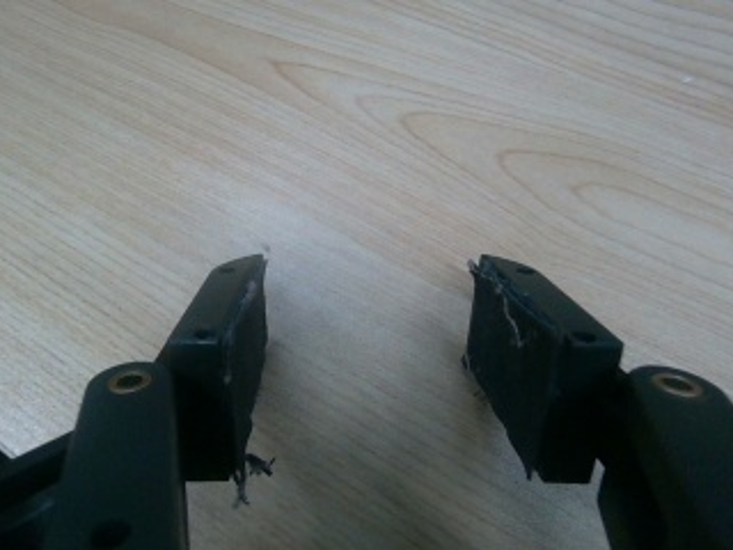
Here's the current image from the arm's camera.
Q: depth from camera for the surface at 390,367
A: The estimated depth of the surface at 390,367 from the camera is 11.4 cm.
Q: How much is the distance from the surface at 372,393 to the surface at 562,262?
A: Measured in 3D, the distance from the surface at 372,393 to the surface at 562,262 is 6.0 cm.
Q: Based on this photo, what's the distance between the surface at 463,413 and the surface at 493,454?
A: The surface at 463,413 and the surface at 493,454 are 1.0 cm apart.
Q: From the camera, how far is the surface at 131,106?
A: The estimated depth of the surface at 131,106 from the camera is 14.9 cm.
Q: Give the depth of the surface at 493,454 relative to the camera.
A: The depth at the surface at 493,454 is 10.7 cm.
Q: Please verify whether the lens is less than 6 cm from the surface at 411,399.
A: no
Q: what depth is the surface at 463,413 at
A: The surface at 463,413 has a depth from the camera of 11.0 cm.
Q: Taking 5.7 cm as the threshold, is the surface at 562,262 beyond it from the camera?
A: yes
